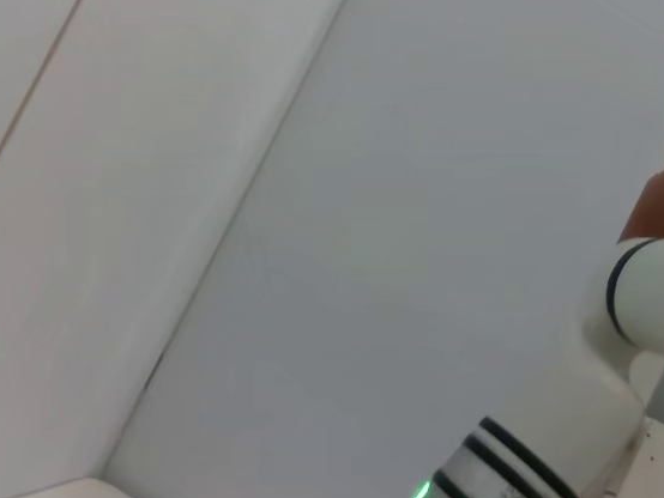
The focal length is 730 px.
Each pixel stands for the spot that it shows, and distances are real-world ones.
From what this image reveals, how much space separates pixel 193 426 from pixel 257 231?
8.71 inches

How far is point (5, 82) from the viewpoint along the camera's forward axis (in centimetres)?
42.0

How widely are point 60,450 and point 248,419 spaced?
186 mm

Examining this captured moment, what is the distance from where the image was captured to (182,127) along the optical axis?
62.7 centimetres

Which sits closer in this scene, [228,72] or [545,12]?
[228,72]

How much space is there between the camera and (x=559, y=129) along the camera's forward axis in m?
0.760

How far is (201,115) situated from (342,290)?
241 millimetres

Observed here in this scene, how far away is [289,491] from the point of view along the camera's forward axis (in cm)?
75.9

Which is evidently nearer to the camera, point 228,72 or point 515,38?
point 228,72

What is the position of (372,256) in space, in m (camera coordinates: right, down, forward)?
(0.043, 0.008, 0.775)

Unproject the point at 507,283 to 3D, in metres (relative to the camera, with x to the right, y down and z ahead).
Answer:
(0.181, 0.035, 0.750)

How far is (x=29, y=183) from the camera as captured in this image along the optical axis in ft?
1.569

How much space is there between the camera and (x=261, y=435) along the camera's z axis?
770 millimetres

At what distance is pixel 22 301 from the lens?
0.529 meters

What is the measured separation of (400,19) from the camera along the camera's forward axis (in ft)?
2.627

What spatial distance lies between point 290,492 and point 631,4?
61.7cm

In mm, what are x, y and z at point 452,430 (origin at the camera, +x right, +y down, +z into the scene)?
(123, 186, 741)

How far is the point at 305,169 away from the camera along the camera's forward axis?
799mm

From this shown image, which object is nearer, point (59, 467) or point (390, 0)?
point (59, 467)

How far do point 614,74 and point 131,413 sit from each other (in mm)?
623

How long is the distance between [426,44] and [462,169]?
0.466 feet
